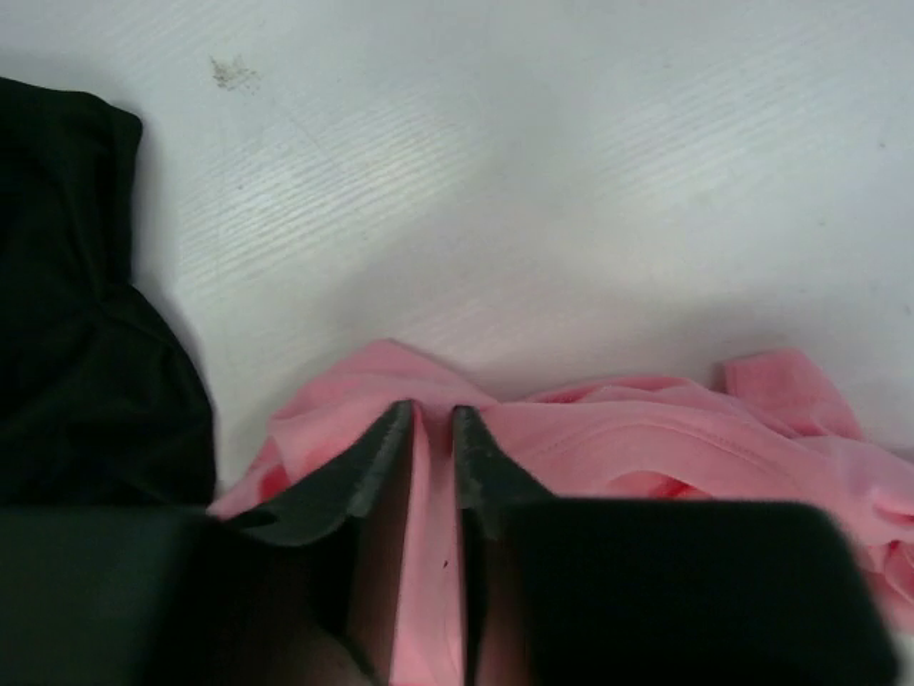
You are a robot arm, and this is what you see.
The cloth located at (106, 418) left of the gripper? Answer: yes
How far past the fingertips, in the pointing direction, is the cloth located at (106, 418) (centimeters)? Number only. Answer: 6.1
